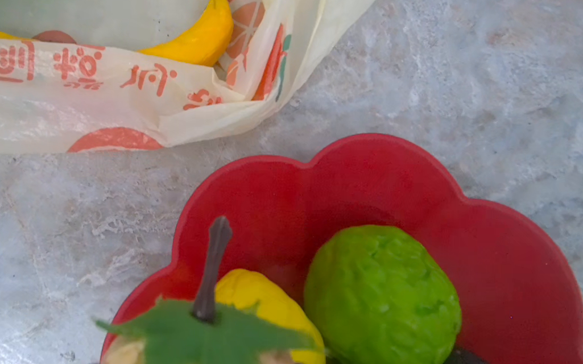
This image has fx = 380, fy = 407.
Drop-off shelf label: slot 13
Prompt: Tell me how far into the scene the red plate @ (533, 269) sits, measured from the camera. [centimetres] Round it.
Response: 24 cm

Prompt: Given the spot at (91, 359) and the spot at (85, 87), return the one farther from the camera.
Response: the spot at (91, 359)

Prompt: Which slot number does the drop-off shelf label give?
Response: The label gives slot 13.

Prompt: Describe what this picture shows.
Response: A red scalloped dish holding a bumpy green fruit-like object, a yellow object and something with a dark stem and green leafy top sits on a grey mottled surface near a pale plastic bag with a yellow object in it.

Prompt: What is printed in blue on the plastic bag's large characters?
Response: The large characters on the bag are orange-red, not blue.

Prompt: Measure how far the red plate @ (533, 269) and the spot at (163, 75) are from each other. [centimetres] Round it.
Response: 22 cm

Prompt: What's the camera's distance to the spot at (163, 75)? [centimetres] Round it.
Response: 20 cm

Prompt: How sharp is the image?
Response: Slightly soft and blurry.

